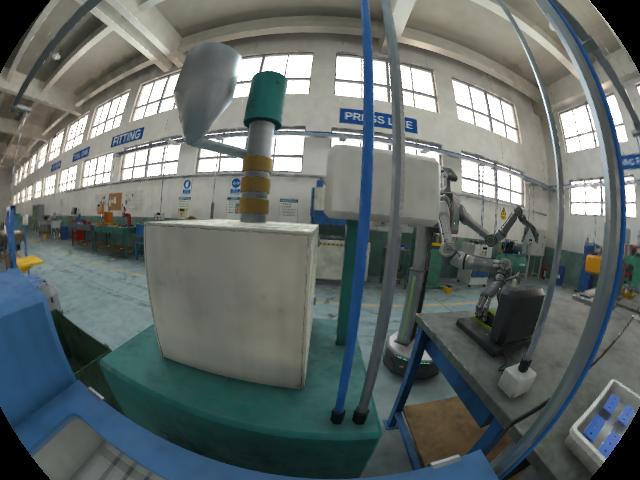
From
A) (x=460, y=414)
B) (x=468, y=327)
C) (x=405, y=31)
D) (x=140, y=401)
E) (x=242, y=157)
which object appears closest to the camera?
(x=140, y=401)

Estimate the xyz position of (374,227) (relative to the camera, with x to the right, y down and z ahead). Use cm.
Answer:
(126.6, -29.0, 494.3)

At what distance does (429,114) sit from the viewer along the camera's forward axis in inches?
181.34

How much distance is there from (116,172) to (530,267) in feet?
48.029

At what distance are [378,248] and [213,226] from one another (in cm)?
483.9

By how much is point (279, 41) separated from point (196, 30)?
9.148 ft

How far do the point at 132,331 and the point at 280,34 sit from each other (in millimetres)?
7768

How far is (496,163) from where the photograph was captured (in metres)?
4.746

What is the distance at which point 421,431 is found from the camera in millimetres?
766

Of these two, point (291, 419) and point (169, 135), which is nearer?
point (291, 419)

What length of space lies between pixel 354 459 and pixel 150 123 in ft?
26.957

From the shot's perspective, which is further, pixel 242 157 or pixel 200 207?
pixel 200 207

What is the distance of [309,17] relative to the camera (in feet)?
12.207

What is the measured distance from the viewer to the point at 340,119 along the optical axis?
4688mm

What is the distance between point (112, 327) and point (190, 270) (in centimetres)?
245.6

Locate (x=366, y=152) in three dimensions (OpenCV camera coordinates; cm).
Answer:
(6.9, -13.0, 30.1)

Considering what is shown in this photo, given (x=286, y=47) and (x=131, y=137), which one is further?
(x=131, y=137)

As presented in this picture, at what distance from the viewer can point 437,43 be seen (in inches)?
145.72

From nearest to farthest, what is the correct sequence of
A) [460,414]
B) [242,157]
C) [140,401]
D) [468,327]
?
1. [140,401]
2. [242,157]
3. [468,327]
4. [460,414]

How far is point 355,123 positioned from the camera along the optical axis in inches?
184.68

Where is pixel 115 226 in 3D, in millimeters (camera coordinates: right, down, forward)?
(-5696, -376, 4151)

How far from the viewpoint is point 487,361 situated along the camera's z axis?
509mm

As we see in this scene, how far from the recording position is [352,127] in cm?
471.2
